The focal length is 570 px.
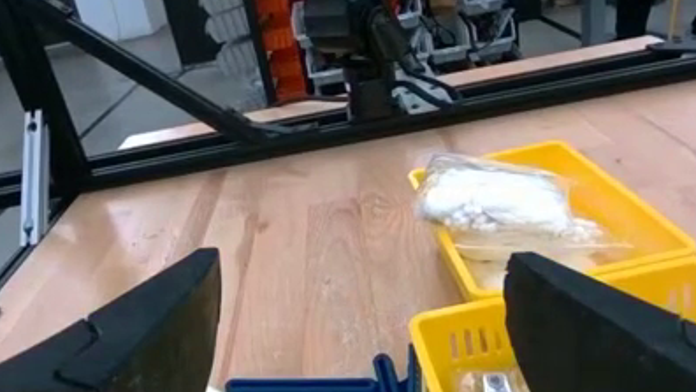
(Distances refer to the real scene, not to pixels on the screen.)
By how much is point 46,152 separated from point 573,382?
2.064 ft

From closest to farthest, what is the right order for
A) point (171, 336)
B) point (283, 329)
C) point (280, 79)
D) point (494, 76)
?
1. point (171, 336)
2. point (283, 329)
3. point (494, 76)
4. point (280, 79)

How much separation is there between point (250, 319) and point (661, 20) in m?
2.718

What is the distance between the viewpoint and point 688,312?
11.36 inches

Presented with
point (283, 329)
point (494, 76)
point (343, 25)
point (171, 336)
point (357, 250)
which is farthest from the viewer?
point (494, 76)

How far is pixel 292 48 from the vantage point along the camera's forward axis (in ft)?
8.390

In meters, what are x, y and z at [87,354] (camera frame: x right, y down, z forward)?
(-0.030, 0.018, 0.063)

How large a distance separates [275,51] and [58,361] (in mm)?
2639

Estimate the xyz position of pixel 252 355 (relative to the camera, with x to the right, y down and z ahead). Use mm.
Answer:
(-61, 100, 356)

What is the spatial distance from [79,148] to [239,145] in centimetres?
18.9

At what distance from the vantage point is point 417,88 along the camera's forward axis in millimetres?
640

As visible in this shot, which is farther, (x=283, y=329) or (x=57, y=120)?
(x=57, y=120)

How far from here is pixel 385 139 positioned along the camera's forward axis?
0.634 meters

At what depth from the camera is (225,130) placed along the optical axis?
0.632 metres

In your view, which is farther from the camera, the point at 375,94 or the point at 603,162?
the point at 375,94

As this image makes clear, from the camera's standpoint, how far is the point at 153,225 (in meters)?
0.543

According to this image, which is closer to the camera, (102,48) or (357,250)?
(357,250)

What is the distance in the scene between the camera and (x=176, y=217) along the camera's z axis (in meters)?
0.550

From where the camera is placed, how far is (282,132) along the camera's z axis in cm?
64.1

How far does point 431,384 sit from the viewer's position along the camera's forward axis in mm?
240

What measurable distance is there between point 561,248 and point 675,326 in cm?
26.0

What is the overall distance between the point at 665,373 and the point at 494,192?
27.8 cm

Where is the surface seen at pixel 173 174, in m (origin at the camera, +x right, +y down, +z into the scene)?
(-0.205, -0.025, 0.648)
